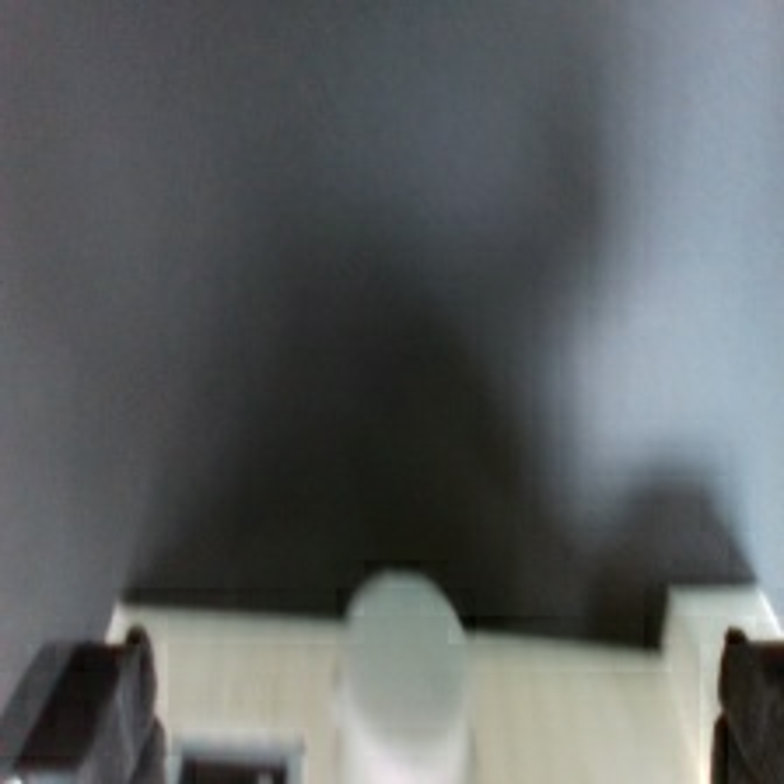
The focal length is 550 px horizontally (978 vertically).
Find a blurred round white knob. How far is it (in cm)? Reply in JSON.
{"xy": [404, 666], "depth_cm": 8.5}
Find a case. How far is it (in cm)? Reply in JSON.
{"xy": [561, 684], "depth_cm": 12.2}
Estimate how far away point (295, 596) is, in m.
0.122
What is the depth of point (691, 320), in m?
0.104
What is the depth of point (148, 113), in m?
0.093
